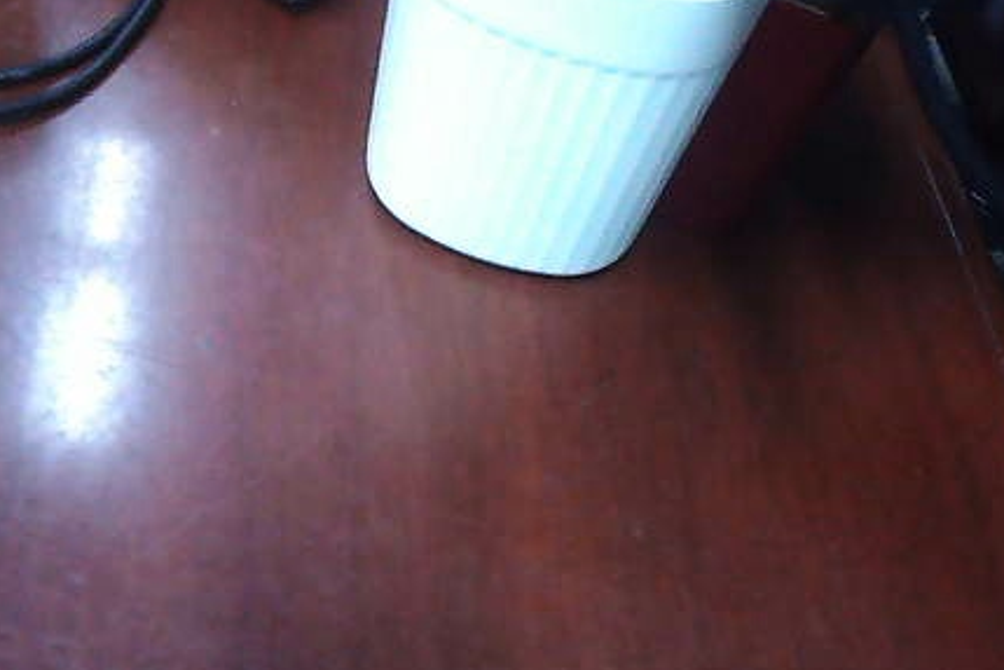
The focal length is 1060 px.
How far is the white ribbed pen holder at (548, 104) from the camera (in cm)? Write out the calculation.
Real size ≈ 8.4 cm
Opposite edges: (384, 28), (716, 89)
Size in pixels = √((716 - 384)² + (89 - 28)²) = 338 px
Depth = focal length × real size / size in pixels = 1060 × 8.4 / 338 = 26.3 cm
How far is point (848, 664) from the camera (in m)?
0.260
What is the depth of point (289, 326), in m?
0.282
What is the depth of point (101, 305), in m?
0.275
